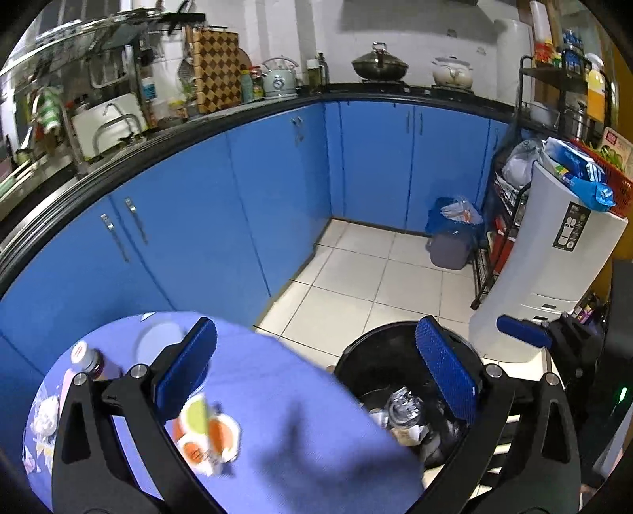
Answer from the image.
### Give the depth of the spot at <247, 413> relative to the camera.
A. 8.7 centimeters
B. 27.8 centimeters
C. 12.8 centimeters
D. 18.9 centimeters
D

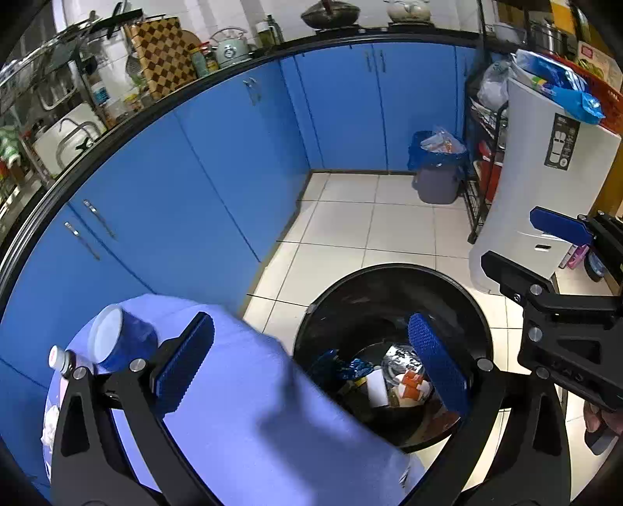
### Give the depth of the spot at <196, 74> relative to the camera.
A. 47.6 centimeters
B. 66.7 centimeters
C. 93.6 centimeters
C

